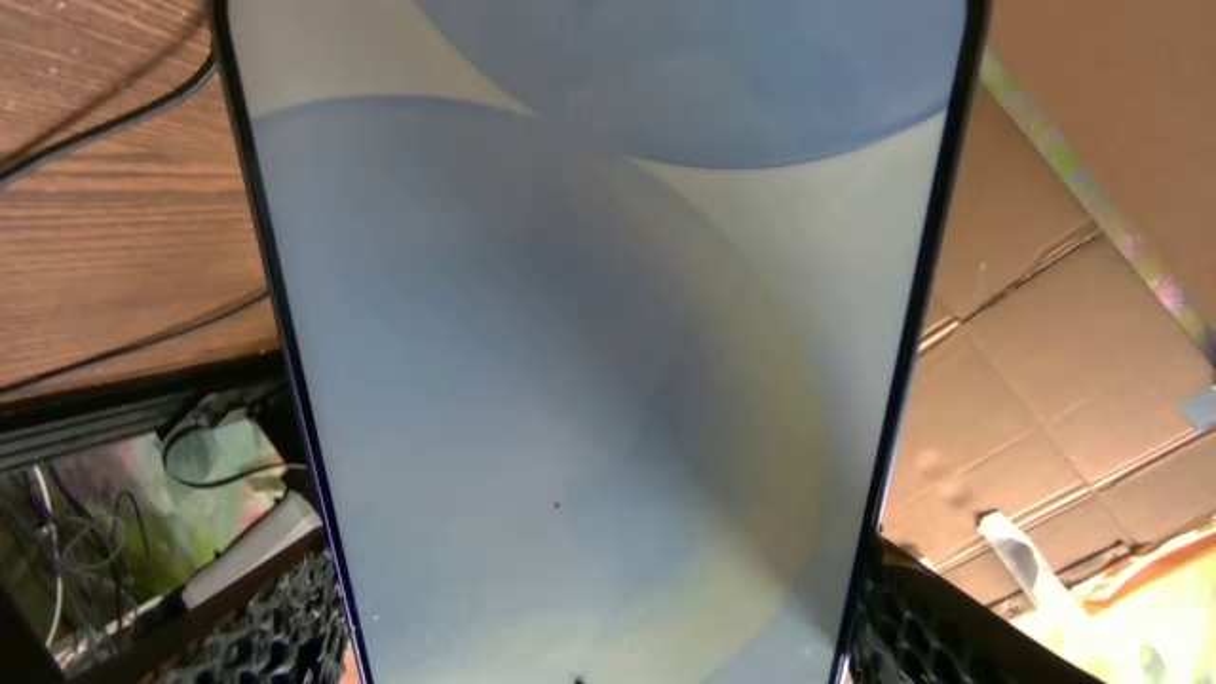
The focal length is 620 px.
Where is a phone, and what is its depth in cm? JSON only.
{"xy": [597, 196], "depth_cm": 6.4}
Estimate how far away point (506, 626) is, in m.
0.087
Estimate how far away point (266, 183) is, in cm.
6.5
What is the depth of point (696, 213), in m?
0.064
